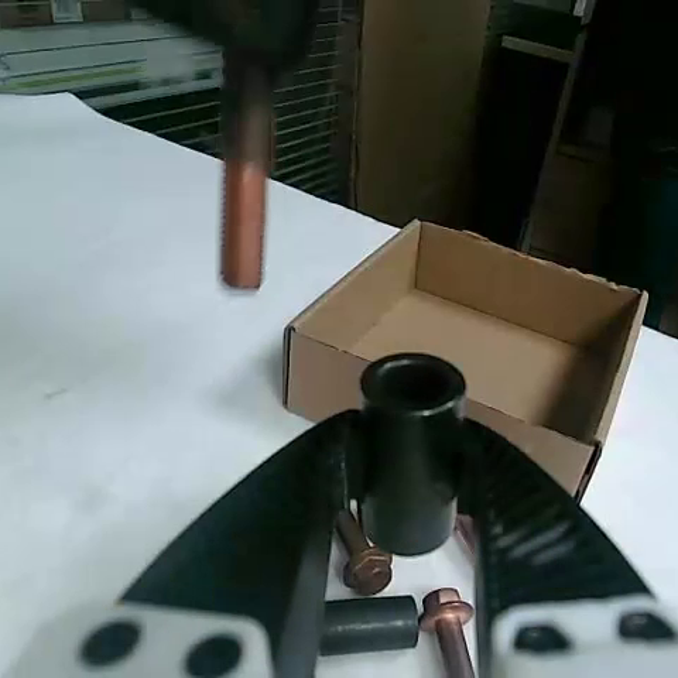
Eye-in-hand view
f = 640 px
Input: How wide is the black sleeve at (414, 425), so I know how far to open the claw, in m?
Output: 0.018 m
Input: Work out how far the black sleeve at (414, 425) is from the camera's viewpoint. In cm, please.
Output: Approximately 12.1 cm.
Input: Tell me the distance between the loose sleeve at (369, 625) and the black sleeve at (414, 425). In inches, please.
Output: roughly 5.3 in
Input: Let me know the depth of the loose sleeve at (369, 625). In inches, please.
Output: About 8.8 in.
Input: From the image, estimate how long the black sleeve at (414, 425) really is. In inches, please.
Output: I'd guess 1.7 in.
